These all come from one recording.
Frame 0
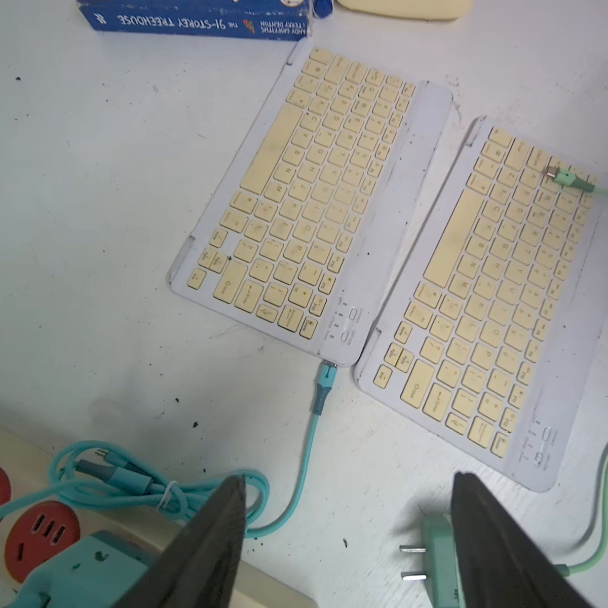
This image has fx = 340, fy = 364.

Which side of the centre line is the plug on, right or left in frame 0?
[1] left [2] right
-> 2
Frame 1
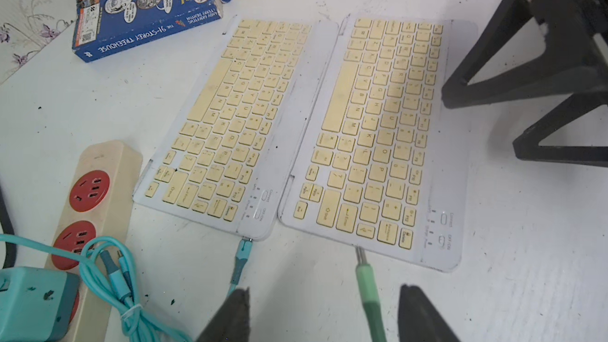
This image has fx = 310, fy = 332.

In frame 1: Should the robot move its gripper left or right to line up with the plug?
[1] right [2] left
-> 2
